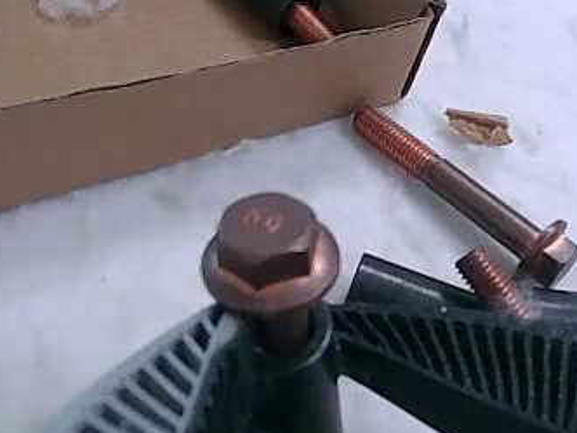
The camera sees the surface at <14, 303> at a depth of 20.4 cm.
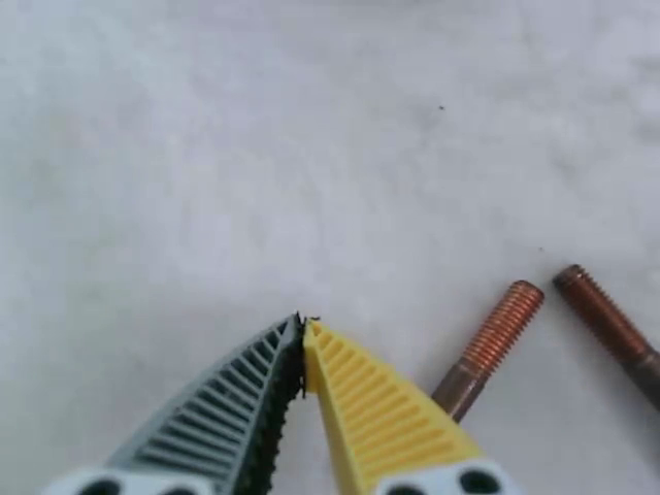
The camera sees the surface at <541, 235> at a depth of 15.3 cm.
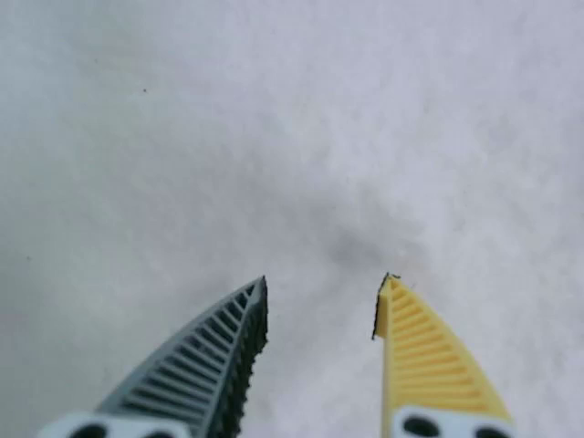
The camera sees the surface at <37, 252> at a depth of 14.8 cm.
